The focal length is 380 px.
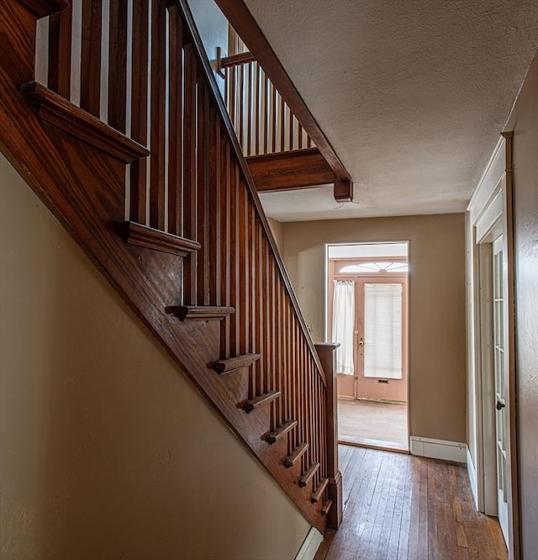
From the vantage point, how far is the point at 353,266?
6422 mm

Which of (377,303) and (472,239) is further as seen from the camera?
(377,303)

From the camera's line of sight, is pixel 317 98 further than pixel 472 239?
No

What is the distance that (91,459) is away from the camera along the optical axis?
83 centimetres

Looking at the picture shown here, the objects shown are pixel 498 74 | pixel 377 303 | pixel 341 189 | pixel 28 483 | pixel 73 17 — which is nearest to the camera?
pixel 28 483

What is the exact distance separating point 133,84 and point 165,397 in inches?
32.7

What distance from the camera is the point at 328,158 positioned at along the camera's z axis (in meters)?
2.32

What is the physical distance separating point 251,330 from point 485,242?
85.9 inches

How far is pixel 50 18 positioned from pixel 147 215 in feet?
1.45

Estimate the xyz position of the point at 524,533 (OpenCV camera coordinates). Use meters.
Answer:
(0.96, 0.95, 1.43)

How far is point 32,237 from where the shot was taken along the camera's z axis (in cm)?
71

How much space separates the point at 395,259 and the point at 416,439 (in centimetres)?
306

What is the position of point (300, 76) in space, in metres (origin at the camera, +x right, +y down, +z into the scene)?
(0.12, -0.79, 1.48)

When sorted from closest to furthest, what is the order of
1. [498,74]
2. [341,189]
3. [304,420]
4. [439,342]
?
[498,74] → [304,420] → [341,189] → [439,342]

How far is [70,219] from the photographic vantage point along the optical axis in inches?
30.1

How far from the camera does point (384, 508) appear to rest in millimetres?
2812

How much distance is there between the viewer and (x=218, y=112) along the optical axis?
1355 mm

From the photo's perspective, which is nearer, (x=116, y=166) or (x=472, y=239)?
(x=116, y=166)

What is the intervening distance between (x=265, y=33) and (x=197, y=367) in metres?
1.09

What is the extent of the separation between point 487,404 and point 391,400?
3393 millimetres

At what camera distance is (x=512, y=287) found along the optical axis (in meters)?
1.60

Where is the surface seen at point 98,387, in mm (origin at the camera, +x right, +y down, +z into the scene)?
(-379, 239, 848)

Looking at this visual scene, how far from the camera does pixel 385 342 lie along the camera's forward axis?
243 inches
